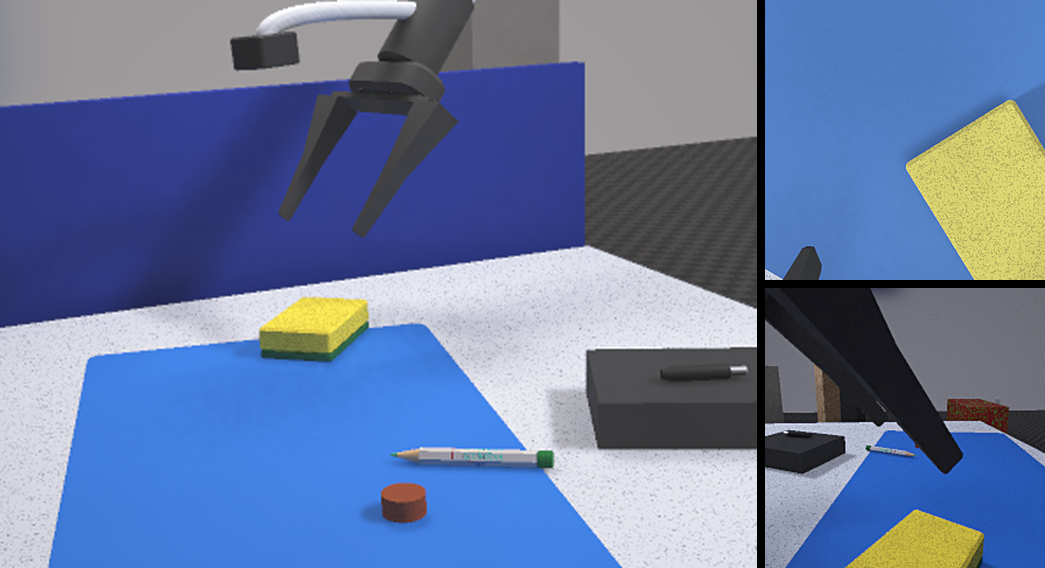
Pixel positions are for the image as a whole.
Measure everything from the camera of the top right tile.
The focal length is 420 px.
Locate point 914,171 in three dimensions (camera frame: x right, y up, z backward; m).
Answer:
(0.004, -0.015, -0.194)

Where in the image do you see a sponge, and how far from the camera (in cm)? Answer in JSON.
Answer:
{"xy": [1010, 214], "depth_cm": 18.5}

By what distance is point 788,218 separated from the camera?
9.11 inches

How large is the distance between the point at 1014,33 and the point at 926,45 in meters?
0.045

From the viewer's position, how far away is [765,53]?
9.18 inches

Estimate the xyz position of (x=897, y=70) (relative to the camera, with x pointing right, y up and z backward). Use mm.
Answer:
(-3, 35, -220)

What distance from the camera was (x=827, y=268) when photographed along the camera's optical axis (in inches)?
8.96

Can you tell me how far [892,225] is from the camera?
221 millimetres

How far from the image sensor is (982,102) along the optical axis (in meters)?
0.212

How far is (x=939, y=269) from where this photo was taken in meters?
0.216

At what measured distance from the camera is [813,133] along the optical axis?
0.229 meters

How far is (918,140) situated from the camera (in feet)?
0.715
